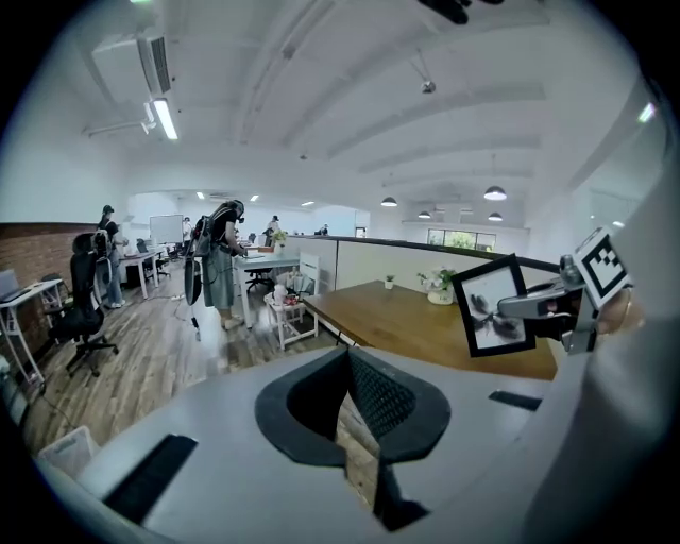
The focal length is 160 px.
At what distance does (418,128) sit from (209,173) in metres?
4.871

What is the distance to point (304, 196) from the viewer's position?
14.698 feet

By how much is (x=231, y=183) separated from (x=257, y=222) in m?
1.635

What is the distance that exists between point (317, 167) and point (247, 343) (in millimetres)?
4740

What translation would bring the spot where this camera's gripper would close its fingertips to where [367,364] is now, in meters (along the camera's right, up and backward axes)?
(0.005, -0.001, 0.028)

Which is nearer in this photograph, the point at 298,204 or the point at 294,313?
the point at 294,313

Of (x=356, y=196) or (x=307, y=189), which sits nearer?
(x=307, y=189)

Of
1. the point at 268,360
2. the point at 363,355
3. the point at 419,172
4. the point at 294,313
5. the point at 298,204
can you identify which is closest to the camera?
the point at 363,355

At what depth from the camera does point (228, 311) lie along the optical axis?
4.871 feet

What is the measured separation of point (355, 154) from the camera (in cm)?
396.2

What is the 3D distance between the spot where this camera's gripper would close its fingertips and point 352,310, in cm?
55.9

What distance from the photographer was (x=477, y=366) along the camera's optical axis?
31.5 centimetres

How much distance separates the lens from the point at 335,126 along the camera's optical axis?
9.331 ft

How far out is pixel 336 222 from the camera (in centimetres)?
567.6

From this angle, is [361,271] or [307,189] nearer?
[361,271]

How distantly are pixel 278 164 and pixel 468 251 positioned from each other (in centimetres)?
469.8

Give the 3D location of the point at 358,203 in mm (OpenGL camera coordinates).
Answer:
(506, 2247, -5265)

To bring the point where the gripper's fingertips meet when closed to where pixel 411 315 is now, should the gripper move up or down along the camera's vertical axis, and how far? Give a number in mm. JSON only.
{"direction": "down", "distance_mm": 139}

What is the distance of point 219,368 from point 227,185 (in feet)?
13.651

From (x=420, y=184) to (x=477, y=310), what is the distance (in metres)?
6.100

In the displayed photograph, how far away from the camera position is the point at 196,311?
68.01 inches

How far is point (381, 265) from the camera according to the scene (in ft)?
3.648

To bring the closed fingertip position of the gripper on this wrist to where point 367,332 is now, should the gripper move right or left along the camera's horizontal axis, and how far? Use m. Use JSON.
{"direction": "right", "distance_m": 0.068}

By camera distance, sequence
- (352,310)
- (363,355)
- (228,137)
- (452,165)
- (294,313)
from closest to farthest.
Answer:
(363,355)
(352,310)
(294,313)
(228,137)
(452,165)

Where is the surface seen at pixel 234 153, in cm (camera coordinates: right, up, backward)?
(-266.3, 281.0, -294.8)

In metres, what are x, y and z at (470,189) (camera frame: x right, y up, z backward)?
(4.176, 2.623, -4.177)

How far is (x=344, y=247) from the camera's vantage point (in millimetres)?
1392
